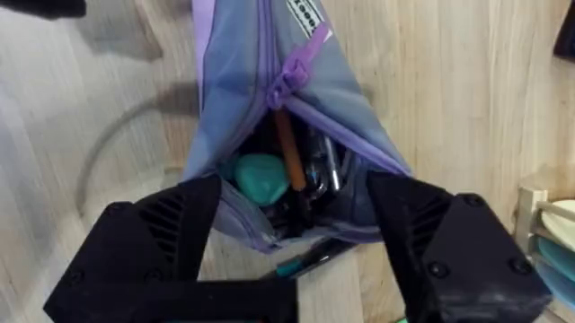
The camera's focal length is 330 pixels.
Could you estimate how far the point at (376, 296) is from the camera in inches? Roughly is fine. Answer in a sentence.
The depth is 12 inches.
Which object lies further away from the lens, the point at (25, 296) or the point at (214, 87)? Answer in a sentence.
The point at (25, 296) sits farther back.
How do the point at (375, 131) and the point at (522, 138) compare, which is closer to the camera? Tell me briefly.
Going with the point at (375, 131).
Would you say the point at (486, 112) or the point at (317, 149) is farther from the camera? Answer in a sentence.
The point at (486, 112) is the farther one.
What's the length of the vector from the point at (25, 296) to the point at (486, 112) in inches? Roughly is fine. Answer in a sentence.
They're about 16 inches apart.
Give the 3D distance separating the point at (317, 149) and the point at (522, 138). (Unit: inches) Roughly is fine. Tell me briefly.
About 8 inches, straight-line.
